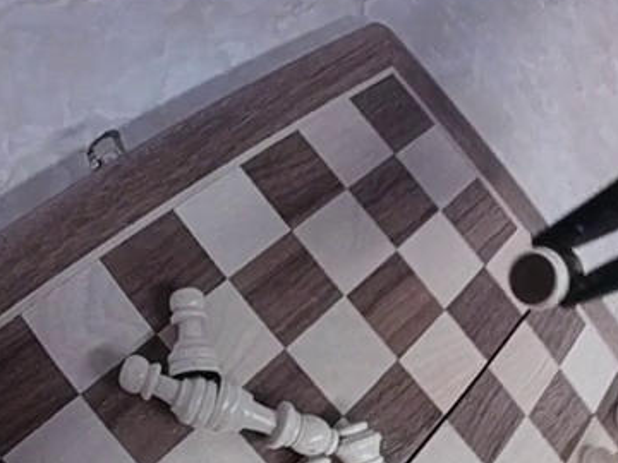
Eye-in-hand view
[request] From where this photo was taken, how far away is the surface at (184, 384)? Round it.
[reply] The camera is 17 centimeters from the surface at (184, 384).
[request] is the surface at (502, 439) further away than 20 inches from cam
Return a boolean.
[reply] false
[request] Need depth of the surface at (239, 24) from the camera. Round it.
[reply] The surface at (239, 24) sits about 27 centimeters away.
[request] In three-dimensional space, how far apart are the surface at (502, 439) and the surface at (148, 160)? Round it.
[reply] ~17 centimeters
